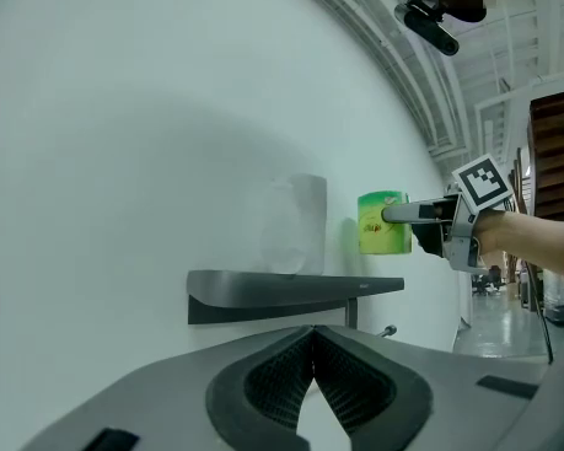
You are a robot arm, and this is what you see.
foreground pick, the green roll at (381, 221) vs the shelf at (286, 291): The shelf
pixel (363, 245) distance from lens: 28cm
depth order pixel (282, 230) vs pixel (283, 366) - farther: Pixel (282, 230)
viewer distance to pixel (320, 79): 40cm
